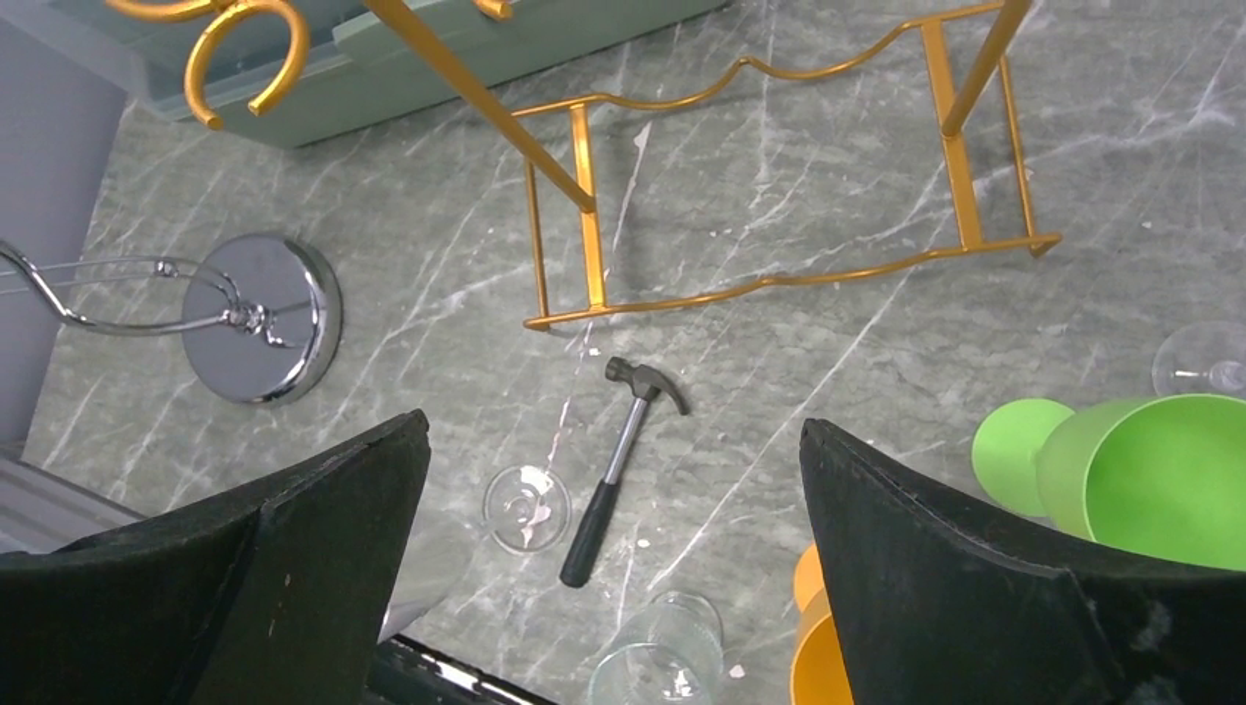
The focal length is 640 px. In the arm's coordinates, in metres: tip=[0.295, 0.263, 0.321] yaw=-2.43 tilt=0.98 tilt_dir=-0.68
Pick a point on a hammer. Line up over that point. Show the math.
Hammer: pixel (647, 381)
Spot straight below the gripper: (743, 414)
Gap right in the image ≈ -0.065 m
Gap up in the image ≈ 0.024 m
Image right, in the arm's axes = (cos(yaw), sin(yaw)) = (cos(-2.43), sin(-2.43)) = (-0.757, -0.653)
Image up, in the arm's axes = (-sin(yaw), cos(yaw)) = (0.653, -0.757)
Move = gap right × image right + gap up × image up = -0.065 × (-0.757, -0.653) + 0.024 × (0.653, -0.757) = (0.065, 0.024) m
New position = tip + move = (0.295, 0.263) + (0.065, 0.024) = (0.360, 0.287) m
Distance to move = √(0.065² + 0.024²) = 0.069 m
Lined up before moving (within 0.02 m)? 0.069 ≥ 0.02, so no
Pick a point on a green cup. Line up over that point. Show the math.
Green cup: pixel (1127, 469)
Spot straight below the gripper: (743, 414)
Gap right in the image ≈ 0.203 m
Gap up in the image ≈ -0.027 m
Image right, in the arm's axes = (cos(yaw), sin(yaw)) = (cos(-2.43), sin(-2.43)) = (-0.757, -0.653)
Image up, in the arm's axes = (-sin(yaw), cos(yaw)) = (0.653, -0.757)
Move = gap right × image right + gap up × image up = 0.203 × (-0.757, -0.653) + (-0.027) × (0.653, -0.757) = (-0.171, -0.112) m
New position = tip + move = (0.295, 0.263) + (-0.171, -0.112) = (0.124, 0.151) m
Distance to move = √((-0.171)² + (-0.112)²) = 0.204 m
Lined up before moving (within 0.02 m)? 0.204 ≥ 0.02, so no
